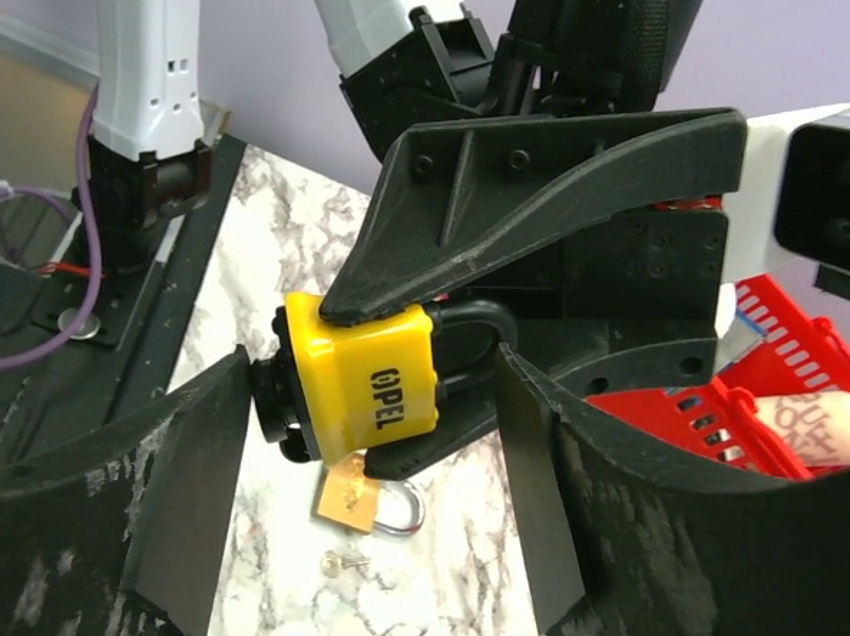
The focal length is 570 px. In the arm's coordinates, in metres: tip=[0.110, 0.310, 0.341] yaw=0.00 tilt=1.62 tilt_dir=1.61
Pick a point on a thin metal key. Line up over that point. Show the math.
Thin metal key: at (331, 563)
Spot straight below the gripper: (372, 369)
Error right in the picture ~ 0.137 m, after correcting for the viewing angle (in raw pixels, the point is left of the landing spot)
Error up in the picture ~ 0.065 m, after correcting for the viewing angle (in raw pixels, the point is below the landing spot)
Picture right, in the arm's axes = (cos(yaw), sin(yaw)) = (cos(0.00), sin(0.00)) = (1.000, 0.000)
Picture up, in the arm's axes = (-sin(yaw), cos(yaw)) = (0.000, 1.000)
Move = error right * picture right + error up * picture up = 0.137 * (1.000, 0.000) + 0.065 * (0.000, 1.000) = (0.137, 0.065) m
Target = tip + move = (0.110, 0.310) + (0.137, 0.065) = (0.247, 0.375) m
Length of the move = sqrt(0.137**2 + 0.065**2) = 0.152 m
Already lined up (within 0.02 m)? 0.152 >= 0.02, so no
